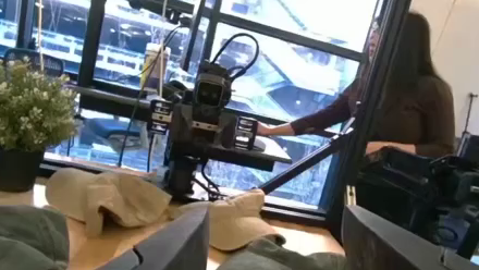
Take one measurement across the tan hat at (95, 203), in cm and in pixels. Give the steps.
Physical span ≈ 20.3 cm
Opposite edges: (47, 200), (165, 209)
Span in pixels = √((165 - 47)² + (209 - 200)²) = 118 px
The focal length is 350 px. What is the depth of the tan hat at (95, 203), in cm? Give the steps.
Distance = focal length · physical span / span in pixels = 350 · 20.3 / 118 = 60.2 cm
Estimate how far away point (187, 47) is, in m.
1.505
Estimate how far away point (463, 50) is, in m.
2.958
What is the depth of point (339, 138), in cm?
79.4
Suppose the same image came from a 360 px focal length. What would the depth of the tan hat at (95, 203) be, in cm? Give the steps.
Distance = focal length · physical span / span in pixels = 360 · 20.3 / 118 = 61.9 cm
